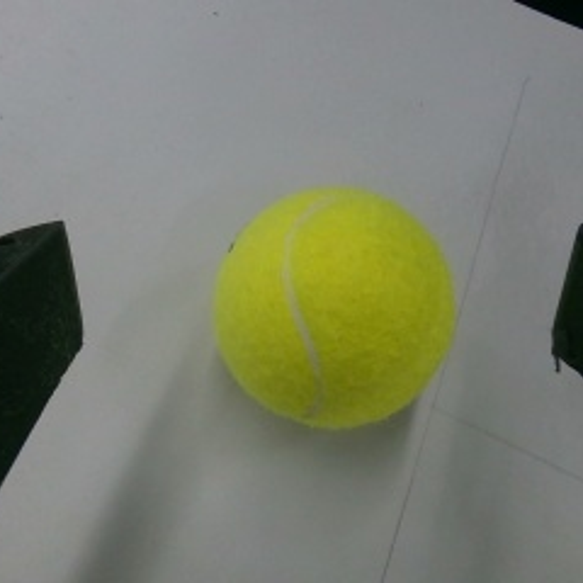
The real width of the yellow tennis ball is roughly 61 mm.
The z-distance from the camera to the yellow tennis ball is 119 mm.
